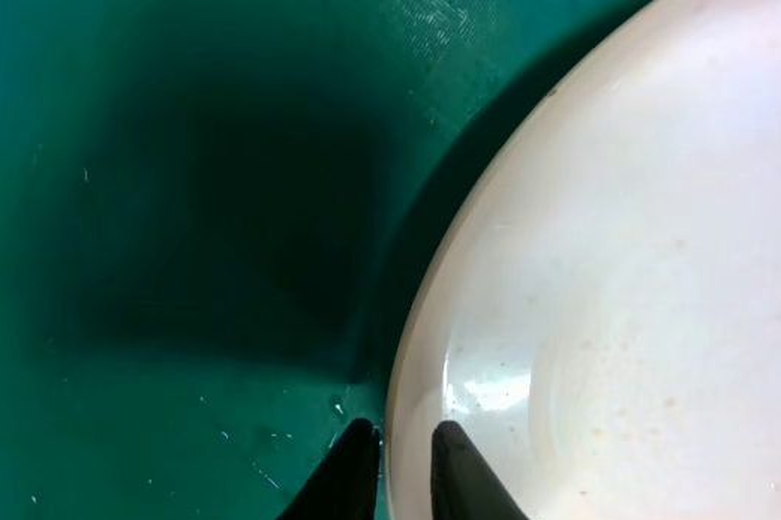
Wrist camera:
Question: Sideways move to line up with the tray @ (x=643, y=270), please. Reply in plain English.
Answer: Maybe 5.2 centimeters to the right.

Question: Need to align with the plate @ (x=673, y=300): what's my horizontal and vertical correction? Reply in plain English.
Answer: 6.1 centimeters to the right and 1.9 centimeters up, then it's aligned.

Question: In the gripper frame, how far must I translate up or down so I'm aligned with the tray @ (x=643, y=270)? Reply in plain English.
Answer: Just 2.6 centimeters up.

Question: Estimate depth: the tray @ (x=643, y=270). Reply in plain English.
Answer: I'd estimate 10.5 centimeters.

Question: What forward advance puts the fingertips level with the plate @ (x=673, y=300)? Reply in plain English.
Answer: Around 2.4 centimeters forward.

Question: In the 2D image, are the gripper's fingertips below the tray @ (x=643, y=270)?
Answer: Yes.

